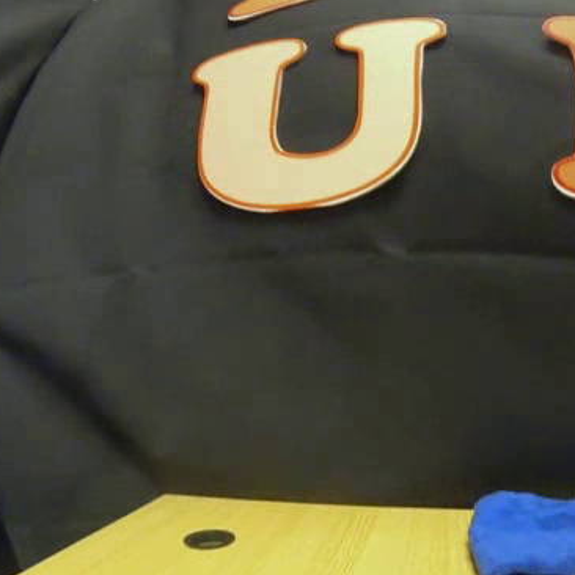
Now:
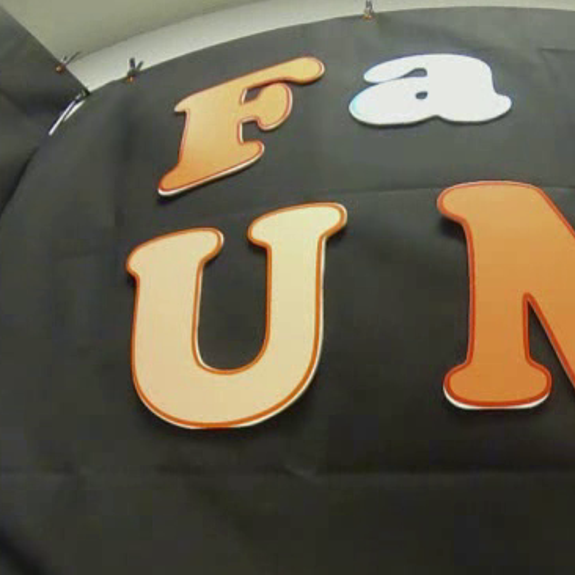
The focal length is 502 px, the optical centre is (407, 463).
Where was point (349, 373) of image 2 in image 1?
[448, 158]
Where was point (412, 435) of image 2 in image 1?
[514, 220]
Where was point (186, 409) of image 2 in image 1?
[261, 193]
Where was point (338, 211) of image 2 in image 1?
[436, 24]
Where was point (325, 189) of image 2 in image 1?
[418, 11]
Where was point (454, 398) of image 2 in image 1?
[562, 186]
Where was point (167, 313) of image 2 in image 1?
[240, 111]
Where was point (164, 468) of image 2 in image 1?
[229, 257]
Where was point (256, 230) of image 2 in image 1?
[345, 38]
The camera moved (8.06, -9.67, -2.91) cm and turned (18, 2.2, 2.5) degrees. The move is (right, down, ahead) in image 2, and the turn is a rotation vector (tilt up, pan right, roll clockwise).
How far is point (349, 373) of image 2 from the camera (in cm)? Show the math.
Match in image 1: (448, 158)
Lens distortion: too large to triangulate
Depth by eye ≈ 57.1 cm
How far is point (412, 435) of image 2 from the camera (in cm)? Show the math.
Match in image 1: (514, 220)
Lens distortion: too large to triangulate
Depth by eye ≈ 56.8 cm
